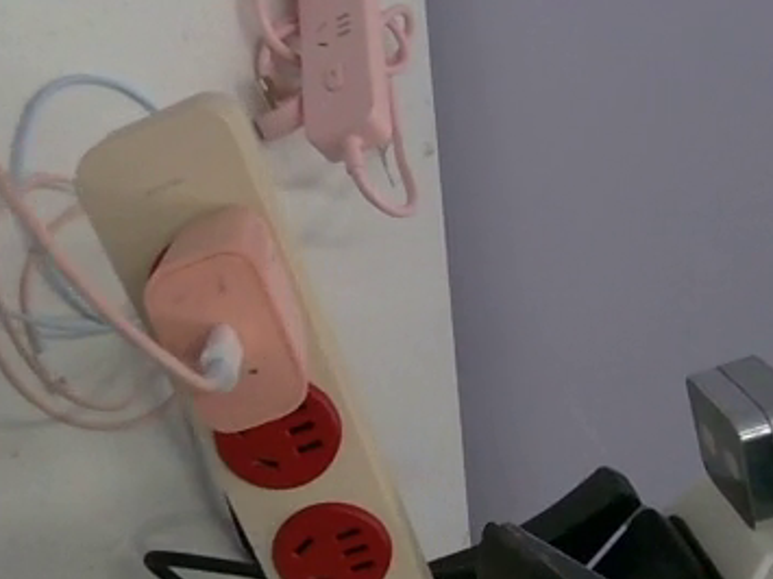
In this image, how far are the gripper's fingertips from the strip @ 318,521 in millimetres? Number only. 109
how far sideways is the plug @ 223,308 from the tool tip
I need it in millimetres. Number only. Use signs: + is left. 3
